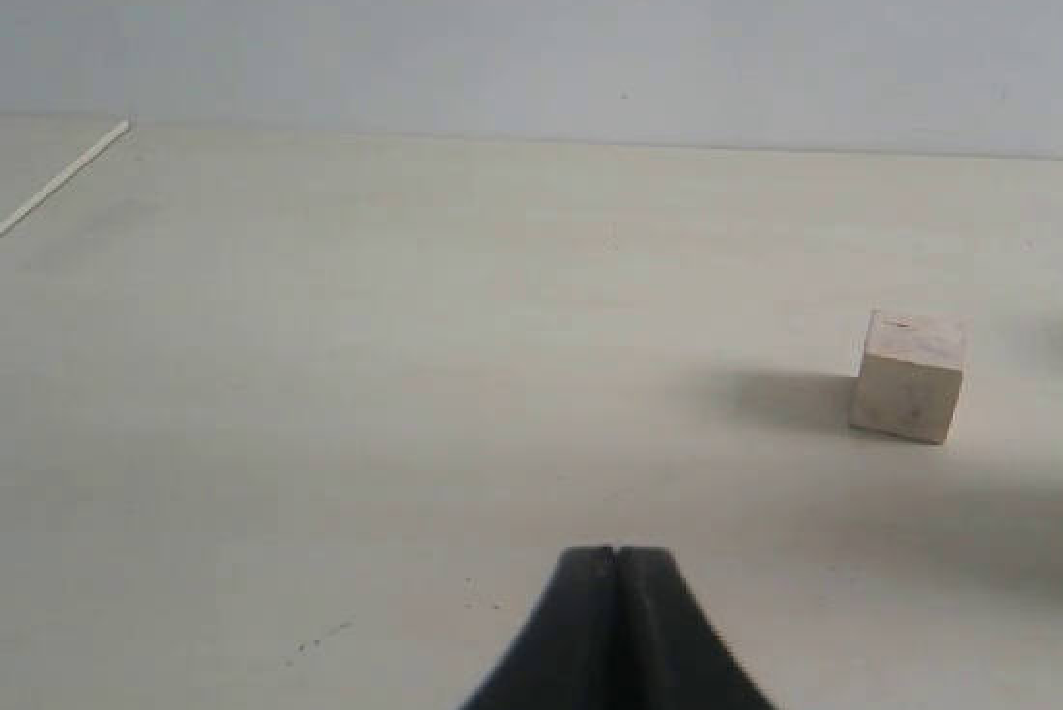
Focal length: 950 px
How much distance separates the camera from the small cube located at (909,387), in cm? Maybe 39.8 cm.
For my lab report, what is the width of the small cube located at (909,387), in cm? I'd estimate 3.9 cm.
